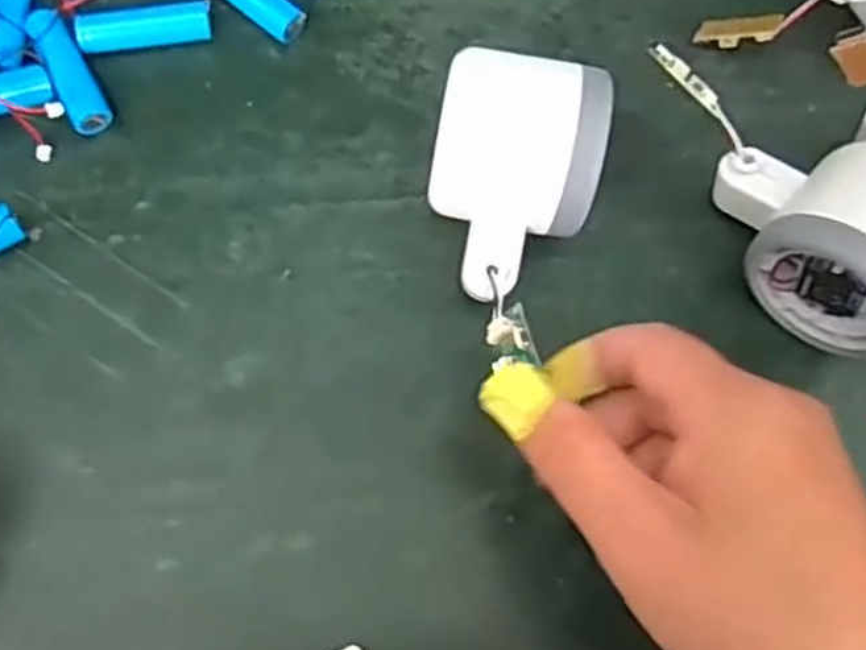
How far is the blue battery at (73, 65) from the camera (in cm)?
34.6
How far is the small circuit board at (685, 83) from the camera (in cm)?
30.9
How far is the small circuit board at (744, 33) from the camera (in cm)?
36.2
